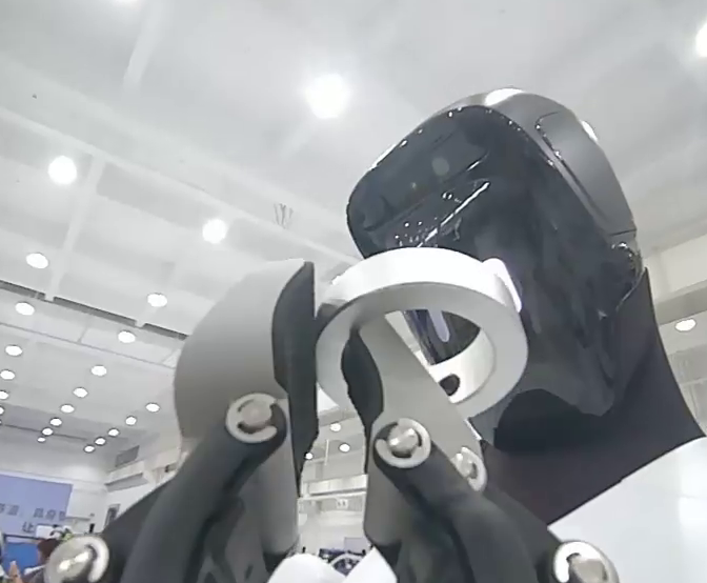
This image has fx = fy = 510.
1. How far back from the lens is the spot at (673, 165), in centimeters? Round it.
about 579 centimeters
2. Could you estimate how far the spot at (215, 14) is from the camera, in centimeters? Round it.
about 455 centimeters
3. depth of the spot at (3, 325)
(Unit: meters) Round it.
about 7.25 meters
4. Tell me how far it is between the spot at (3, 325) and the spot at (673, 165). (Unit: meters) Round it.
about 9.24 meters
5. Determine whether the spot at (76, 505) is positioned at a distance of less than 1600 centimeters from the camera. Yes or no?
yes
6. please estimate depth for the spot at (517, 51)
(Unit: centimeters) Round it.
about 481 centimeters
